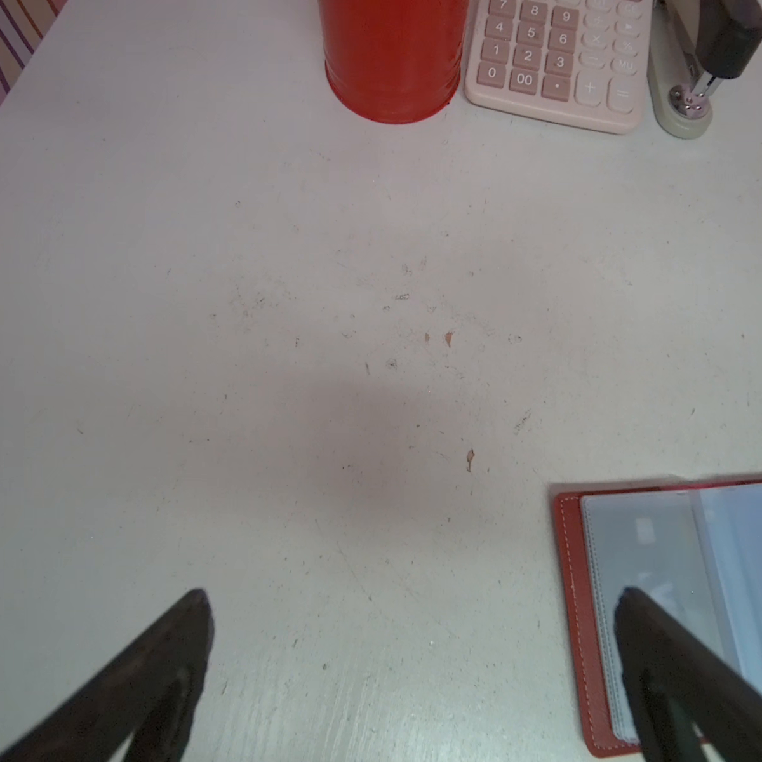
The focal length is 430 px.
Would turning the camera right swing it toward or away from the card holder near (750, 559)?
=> toward
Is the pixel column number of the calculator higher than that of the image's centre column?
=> yes
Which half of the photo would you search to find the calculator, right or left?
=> right
